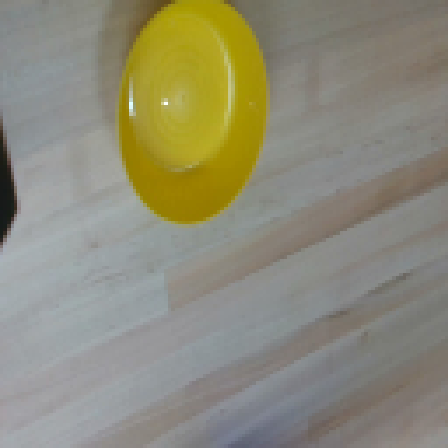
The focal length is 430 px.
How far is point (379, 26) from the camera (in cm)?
39.9
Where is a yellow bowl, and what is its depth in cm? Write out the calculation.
Location: (194, 110)
Opposite edges: (120, 112), (264, 112)
Span in pixels = 264 - 120 = 144 px
True span ~ 11.5 cm
Distance = focal length * true span / span in pixels = 430 * 11.5 / 144 = 34.3 cm
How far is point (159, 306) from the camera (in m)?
0.407
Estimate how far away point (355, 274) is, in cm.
48.3
